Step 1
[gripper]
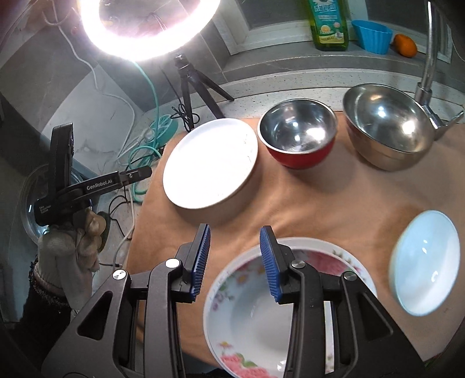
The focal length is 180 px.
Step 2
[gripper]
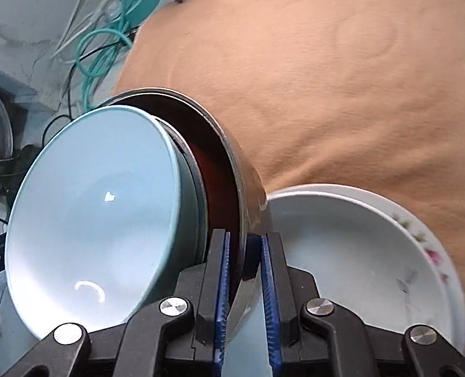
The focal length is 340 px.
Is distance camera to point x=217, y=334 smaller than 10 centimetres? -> yes
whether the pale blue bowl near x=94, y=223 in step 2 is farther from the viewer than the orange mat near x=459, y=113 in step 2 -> no
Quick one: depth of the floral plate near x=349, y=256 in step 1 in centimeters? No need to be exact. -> roughly 15 centimetres
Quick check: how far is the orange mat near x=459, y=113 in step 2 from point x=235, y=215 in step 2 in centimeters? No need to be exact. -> roughly 19 centimetres
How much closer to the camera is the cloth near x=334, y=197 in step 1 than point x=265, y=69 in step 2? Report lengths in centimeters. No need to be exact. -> 9 centimetres
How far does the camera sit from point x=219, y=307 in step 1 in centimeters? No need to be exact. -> roughly 17 centimetres
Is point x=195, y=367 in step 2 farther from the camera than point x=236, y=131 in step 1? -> no
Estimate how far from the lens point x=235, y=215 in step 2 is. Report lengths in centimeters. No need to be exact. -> roughly 13 centimetres
